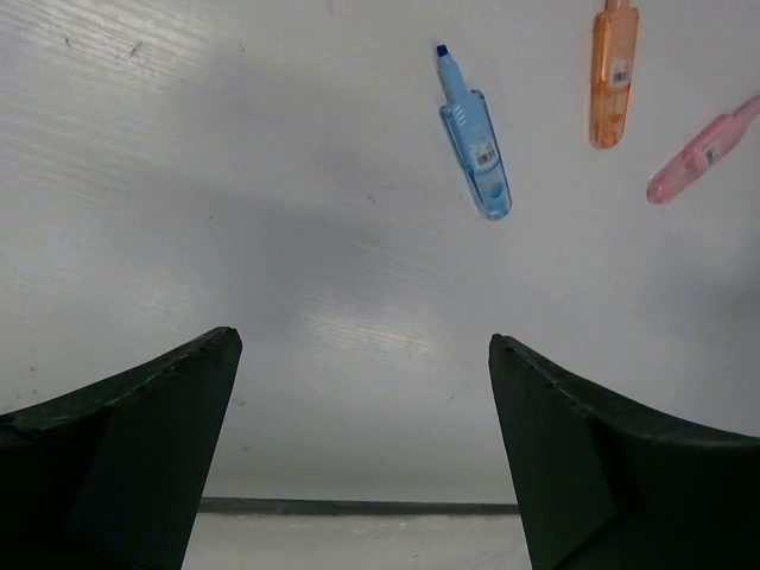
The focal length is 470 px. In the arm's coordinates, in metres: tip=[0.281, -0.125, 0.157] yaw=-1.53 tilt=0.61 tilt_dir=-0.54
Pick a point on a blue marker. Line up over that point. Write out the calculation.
Blue marker: pixel (466, 115)
Going straight down, the gripper lands at: (282, 231)
Error right in the picture: about 0.110 m
Error up in the picture: about 0.065 m
Picture right, in the arm's axes = (cos(yaw), sin(yaw)) = (cos(-1.53), sin(-1.53)) = (0.041, -0.999)
Picture up, in the arm's axes = (-sin(yaw), cos(yaw)) = (0.999, 0.041)
Move = error right * picture right + error up * picture up = 0.110 * (0.041, -0.999) + 0.065 * (0.999, 0.041) = (0.069, -0.107) m
New position = tip + move = (0.281, -0.125) + (0.069, -0.107) = (0.350, -0.232) m
Distance to move = sqrt(0.069^2 + (-0.107)^2) = 0.127 m
Lined up already (within 0.02 m)? 0.127 >= 0.02, so no
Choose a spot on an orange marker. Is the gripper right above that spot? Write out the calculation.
Orange marker: pixel (615, 24)
Going straight down, the gripper lands at: (282, 231)
Error right in the picture: about 0.208 m
Error up in the picture: about 0.119 m
Picture right, in the arm's axes = (cos(yaw), sin(yaw)) = (cos(-1.53), sin(-1.53)) = (0.041, -0.999)
Picture up, in the arm's axes = (-sin(yaw), cos(yaw)) = (0.999, 0.041)
Move = error right * picture right + error up * picture up = 0.208 * (0.041, -0.999) + 0.119 * (0.999, 0.041) = (0.127, -0.203) m
New position = tip + move = (0.281, -0.125) + (0.127, -0.203) = (0.408, -0.328) m
Distance to move = sqrt(0.127^2 + (-0.203)^2) = 0.239 m
Lined up (within 0.02 m)? 0.239 >= 0.02, so no
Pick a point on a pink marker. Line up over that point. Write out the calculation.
Pink marker: pixel (714, 143)
Going straight down, the gripper lands at: (282, 231)
Error right in the picture: about 0.320 m
Error up in the picture: about 0.047 m
Picture right, in the arm's axes = (cos(yaw), sin(yaw)) = (cos(-1.53), sin(-1.53)) = (0.041, -0.999)
Picture up, in the arm's axes = (-sin(yaw), cos(yaw)) = (0.999, 0.041)
Move = error right * picture right + error up * picture up = 0.320 * (0.041, -0.999) + 0.047 * (0.999, 0.041) = (0.060, -0.318) m
New position = tip + move = (0.281, -0.125) + (0.060, -0.318) = (0.341, -0.443) m
Distance to move = sqrt(0.060^2 + (-0.318)^2) = 0.324 m
Lined up already (within 0.02 m)? 0.324 >= 0.02, so no
